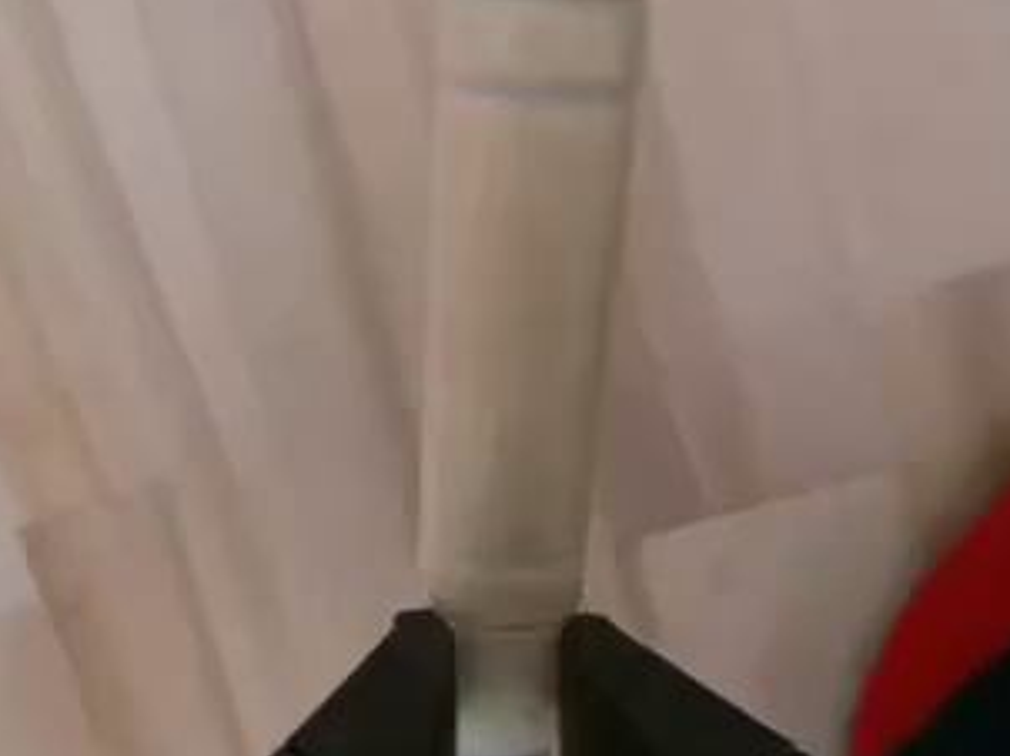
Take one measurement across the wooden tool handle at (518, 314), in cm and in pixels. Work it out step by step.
Physical span ≈ 1.5 cm
Opposite edges: (432, 311), (603, 317)
Apparent span = √((603 - 432)² + (317 - 311)²) = 171 px
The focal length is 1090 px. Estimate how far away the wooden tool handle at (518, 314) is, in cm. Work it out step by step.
Distance = focal length × physical span / apparent span = 1090 × 1.5 / 171 = 9.6 cm
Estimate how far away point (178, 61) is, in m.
0.16
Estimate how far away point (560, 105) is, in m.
0.09
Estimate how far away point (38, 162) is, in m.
0.17
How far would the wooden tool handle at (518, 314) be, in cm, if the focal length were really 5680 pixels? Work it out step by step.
Distance = focal length × physical span / apparent span = 5680 × 1.5 / 171 = 49.8 cm
